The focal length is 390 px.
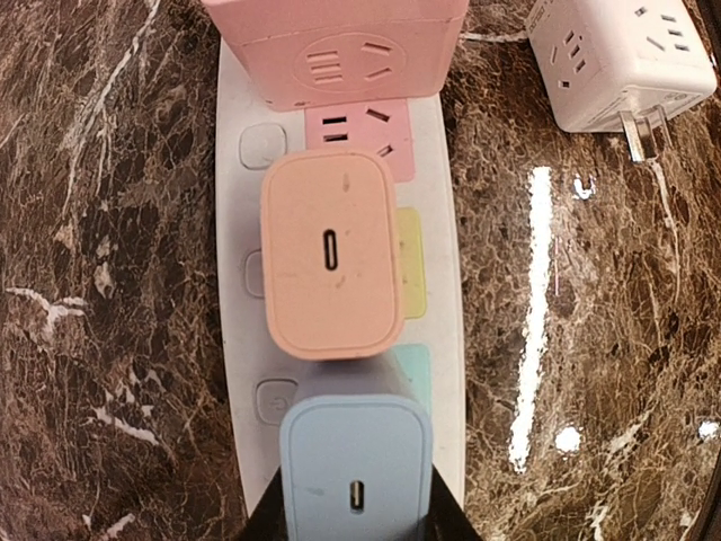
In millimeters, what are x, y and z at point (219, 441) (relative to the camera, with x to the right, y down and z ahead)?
(-57, 73, 149)

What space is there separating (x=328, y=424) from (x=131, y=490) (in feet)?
0.54

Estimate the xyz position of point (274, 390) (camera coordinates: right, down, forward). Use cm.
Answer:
(-2.5, 3.8, 11.9)

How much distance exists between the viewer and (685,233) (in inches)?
5.37

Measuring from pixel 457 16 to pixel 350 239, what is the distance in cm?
5.7

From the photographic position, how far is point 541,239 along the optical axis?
5.60 inches

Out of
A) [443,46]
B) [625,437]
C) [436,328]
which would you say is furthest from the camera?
[625,437]

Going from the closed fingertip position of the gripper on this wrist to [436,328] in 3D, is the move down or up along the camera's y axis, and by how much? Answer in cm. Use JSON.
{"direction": "up", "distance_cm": 3.7}

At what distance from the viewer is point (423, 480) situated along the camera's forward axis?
2.52 inches

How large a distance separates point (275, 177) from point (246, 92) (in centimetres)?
6.5

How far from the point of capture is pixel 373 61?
0.09m

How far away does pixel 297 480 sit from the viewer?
6.4 cm

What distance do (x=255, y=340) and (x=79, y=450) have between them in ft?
0.46

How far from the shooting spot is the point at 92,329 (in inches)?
6.11

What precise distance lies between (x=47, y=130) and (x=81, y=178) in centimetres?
4.9

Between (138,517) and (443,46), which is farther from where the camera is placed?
(138,517)

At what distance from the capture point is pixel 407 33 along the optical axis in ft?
0.27

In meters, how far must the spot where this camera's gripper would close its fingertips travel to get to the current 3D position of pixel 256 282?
0.07

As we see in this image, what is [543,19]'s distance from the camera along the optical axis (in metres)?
0.12

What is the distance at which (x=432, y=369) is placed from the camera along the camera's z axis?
0.377 ft

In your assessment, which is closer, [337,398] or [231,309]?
[337,398]

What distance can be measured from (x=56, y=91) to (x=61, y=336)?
0.457 feet

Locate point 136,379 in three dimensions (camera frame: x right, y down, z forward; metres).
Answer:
(-0.097, 0.049, 0.153)

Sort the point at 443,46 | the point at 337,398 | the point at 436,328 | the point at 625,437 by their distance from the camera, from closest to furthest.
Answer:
the point at 337,398 < the point at 443,46 < the point at 436,328 < the point at 625,437

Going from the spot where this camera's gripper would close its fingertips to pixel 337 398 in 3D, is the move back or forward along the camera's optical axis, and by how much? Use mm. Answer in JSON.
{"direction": "back", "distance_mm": 28}

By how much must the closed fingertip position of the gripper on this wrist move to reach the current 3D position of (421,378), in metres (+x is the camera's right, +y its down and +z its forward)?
(0.019, -0.021, 0.022)

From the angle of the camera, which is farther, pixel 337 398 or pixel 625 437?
pixel 625 437
